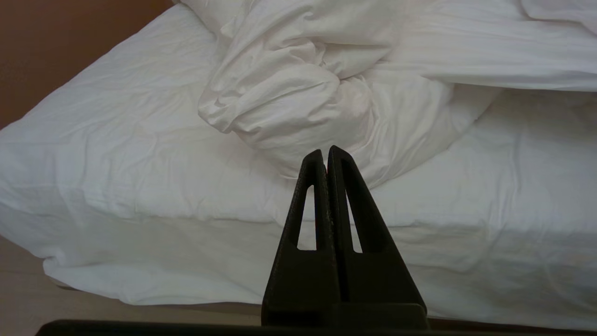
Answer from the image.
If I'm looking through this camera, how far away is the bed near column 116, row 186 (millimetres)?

495 mm or so.

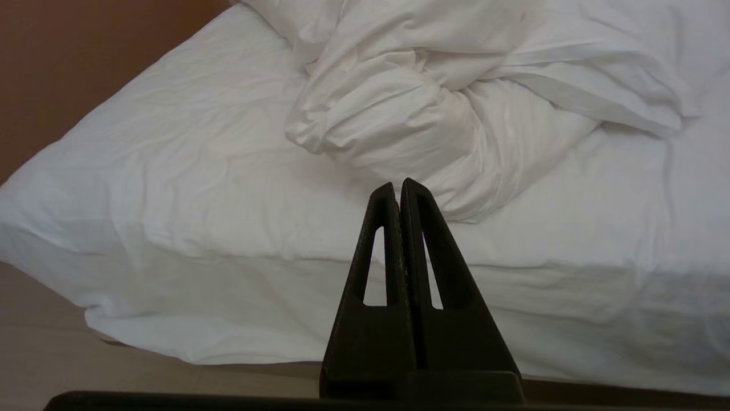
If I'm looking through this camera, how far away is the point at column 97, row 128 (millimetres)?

659 mm or so.

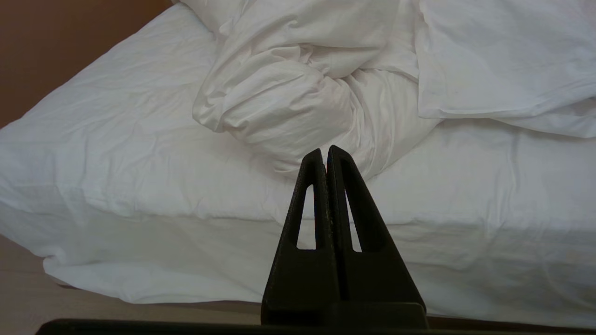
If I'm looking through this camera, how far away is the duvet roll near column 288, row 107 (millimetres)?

354 mm or so.

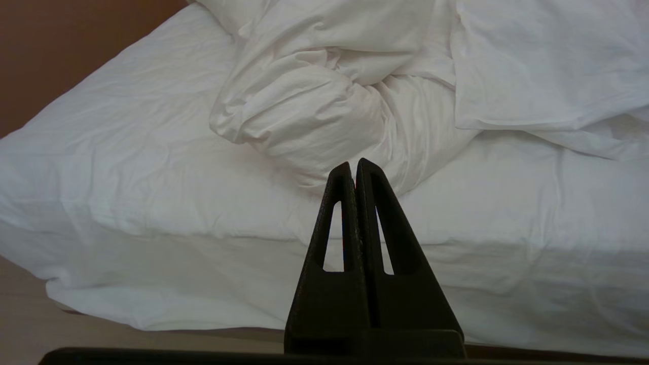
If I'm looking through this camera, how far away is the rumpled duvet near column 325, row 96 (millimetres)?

359 mm or so.

